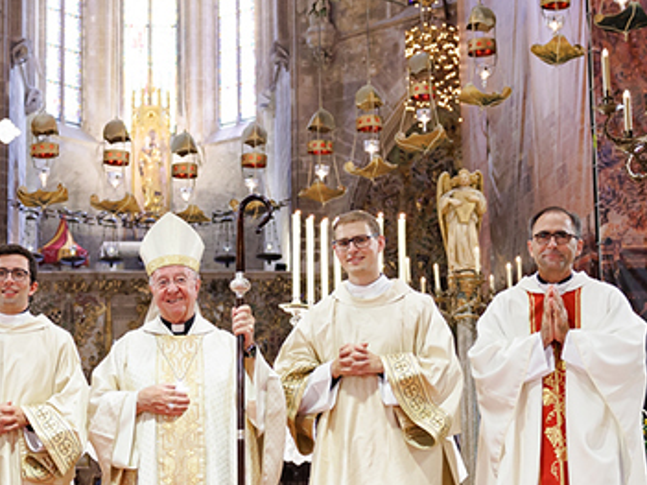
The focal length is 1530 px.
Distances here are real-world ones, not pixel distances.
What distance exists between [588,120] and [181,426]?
8.89 metres

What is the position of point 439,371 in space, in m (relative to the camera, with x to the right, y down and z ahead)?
(0.42, 0.47, 5.69)

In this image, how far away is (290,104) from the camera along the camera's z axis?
23.0m

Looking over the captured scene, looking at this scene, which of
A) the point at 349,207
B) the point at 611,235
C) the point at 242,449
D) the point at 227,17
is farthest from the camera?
the point at 227,17

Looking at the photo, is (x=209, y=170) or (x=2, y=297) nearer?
(x=2, y=297)

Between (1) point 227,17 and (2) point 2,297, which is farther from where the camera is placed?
(1) point 227,17

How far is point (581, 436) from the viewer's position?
18.6ft

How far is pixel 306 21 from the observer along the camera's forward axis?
22982 millimetres

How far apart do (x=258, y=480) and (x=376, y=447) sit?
49 centimetres

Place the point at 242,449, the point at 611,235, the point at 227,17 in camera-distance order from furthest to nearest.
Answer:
the point at 227,17 > the point at 611,235 > the point at 242,449

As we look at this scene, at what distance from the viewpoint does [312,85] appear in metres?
23.0

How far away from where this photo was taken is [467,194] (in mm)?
12770

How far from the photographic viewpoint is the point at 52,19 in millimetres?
26323

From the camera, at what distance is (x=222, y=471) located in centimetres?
572

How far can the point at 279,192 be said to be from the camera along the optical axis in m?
23.5

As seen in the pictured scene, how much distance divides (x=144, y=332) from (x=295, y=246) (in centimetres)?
424

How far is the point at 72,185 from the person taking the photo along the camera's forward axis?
84.0 ft

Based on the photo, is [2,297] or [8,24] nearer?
[2,297]

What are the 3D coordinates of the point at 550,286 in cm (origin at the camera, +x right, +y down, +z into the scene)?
(85, 17, 586)

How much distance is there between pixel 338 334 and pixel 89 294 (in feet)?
50.3

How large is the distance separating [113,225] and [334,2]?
15.3 feet

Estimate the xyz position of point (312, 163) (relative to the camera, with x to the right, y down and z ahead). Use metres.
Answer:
(-0.17, -1.14, 22.18)

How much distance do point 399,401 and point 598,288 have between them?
90cm
